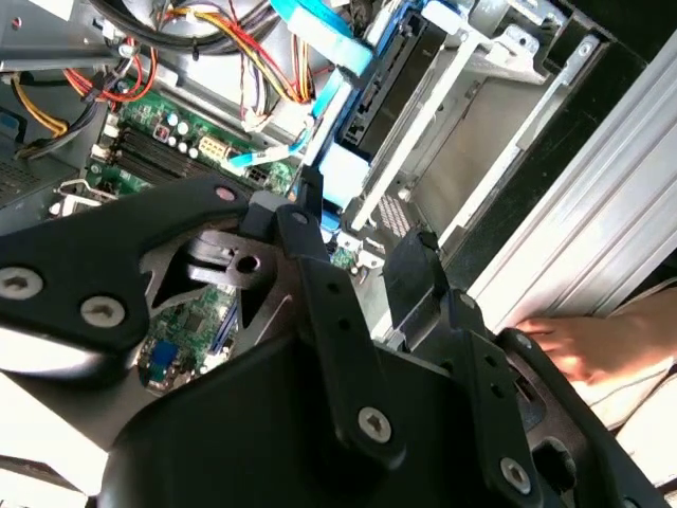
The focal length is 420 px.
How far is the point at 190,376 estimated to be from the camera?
42.7 cm

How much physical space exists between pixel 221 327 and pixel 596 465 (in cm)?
36.0

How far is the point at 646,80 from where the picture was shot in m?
0.335

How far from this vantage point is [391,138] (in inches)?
8.11

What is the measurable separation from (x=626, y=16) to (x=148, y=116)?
0.308 meters

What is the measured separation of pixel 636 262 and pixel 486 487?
1.430 feet

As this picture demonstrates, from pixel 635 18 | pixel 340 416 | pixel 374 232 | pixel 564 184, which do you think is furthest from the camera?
pixel 564 184

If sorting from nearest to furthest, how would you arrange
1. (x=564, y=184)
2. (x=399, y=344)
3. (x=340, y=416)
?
(x=340, y=416), (x=399, y=344), (x=564, y=184)

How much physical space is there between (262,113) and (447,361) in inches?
10.73

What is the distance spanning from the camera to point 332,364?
0.232ft

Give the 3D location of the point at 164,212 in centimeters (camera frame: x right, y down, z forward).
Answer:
(-3.7, -0.8, 8.9)

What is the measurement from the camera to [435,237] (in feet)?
0.502

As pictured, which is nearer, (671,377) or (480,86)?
(480,86)

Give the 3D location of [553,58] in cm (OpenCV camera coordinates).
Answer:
(9.1, -8.1, 17.4)

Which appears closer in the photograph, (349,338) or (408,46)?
(349,338)

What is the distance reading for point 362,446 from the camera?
59 millimetres

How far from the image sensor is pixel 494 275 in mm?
411

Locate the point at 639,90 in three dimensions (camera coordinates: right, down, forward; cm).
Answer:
(24.7, -13.2, 33.8)

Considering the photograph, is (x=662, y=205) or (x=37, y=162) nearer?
(x=37, y=162)

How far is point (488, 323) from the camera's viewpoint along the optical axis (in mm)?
436

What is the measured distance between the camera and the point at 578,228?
0.390 metres

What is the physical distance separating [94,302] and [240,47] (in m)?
0.233

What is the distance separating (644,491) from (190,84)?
0.352 metres
